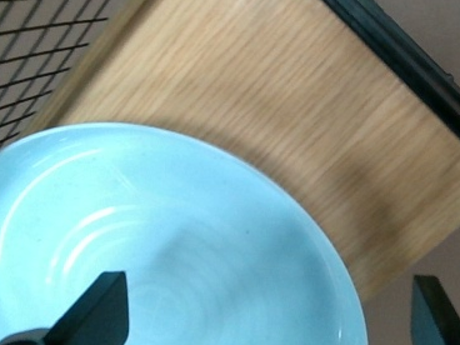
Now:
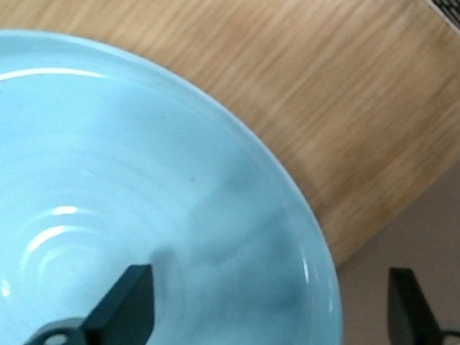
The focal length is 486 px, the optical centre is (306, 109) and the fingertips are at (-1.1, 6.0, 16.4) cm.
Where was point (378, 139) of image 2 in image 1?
[399, 203]
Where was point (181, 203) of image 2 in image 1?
[239, 252]
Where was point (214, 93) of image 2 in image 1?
[265, 165]
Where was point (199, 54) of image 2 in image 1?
[254, 133]
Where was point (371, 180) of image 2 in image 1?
[393, 236]
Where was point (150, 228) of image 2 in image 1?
[213, 272]
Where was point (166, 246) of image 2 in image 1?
[226, 288]
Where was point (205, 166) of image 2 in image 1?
[257, 222]
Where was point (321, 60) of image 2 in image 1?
[354, 141]
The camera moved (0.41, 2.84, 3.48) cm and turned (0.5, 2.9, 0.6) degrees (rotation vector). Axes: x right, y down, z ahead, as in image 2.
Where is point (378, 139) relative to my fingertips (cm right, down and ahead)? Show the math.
In image 1: (399, 203)
Lens distortion: small
Corrected for the turn = (399, 203) rotated by (-0.5, -2.9, -0.6) degrees = (375, 206)
Disparity in y = 206 - 139 = 67 px
Pixels from centre = 206 - 109 = 97 px
Depth = (focal length * move down - pixels from centre * move ahead) / disparity = (486 * 2.84 - 97 * 3.48) / 67 = (1380.24 - 337.56) / 67 = 1042.68 / 67 = 15.6 cm
Right of the camera = (x - centre x) * depth / focal length = (378 - 306) * 15.6 / 486 = 2.3 cm
Down from the camera = (y - centre y) * depth / focal length = (139 - 109) * 15.6 / 486 = 1.0 cm
From the fingertips = (right, down, depth) - fingertips = (2.3, 1.0, 15.6) - (-1.1, 6.0, 16.4) = (3.4, -5.0, -0.8) cm
If I closed now, would that point be between the fingertips? no
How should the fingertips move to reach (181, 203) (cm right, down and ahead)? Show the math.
In image 1: (239, 252)
Lens distortion: small
Corrected for the turn = (239, 252) rotated by (-0.5, -2.9, -0.6) degrees = (215, 259)
Disparity in y = 259 - 203 = 56 px
Pixels from centre = 259 - 109 = 150 px
Depth = (focal length * move down - pixels from centre * move ahead) / disparity = (486 * 2.84 - 150 * 3.48) / 56 = (1380.24 - 522) / 56 = 858.24 / 56 = 15.3 cm
Right of the camera = (x - centre x) * depth / focal length = (181 - 306) * 15.3 / 486 = -3.9 cm
Down from the camera = (y - centre y) * depth / focal length = (203 - 109) * 15.3 / 486 = 3.0 cm
From the fingertips = (right, down, depth) - fingertips = (-3.9, 3.0, 15.3) - (-1.1, 6.0, 16.4) = (-2.8, -3.0, -1.1) cm
If I closed now, would that point be between the fingertips? no
